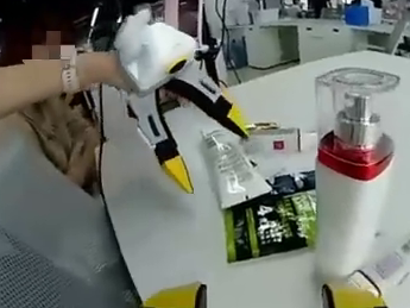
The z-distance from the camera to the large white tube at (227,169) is 32.0 cm.
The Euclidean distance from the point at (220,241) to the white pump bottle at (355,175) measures 17.3 cm.
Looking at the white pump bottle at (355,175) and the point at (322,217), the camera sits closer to the white pump bottle at (355,175).
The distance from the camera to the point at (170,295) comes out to 9.2 cm.
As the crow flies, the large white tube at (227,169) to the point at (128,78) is 16.6 cm.
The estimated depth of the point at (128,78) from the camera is 26.2 cm.
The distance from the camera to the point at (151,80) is 25.0 cm.
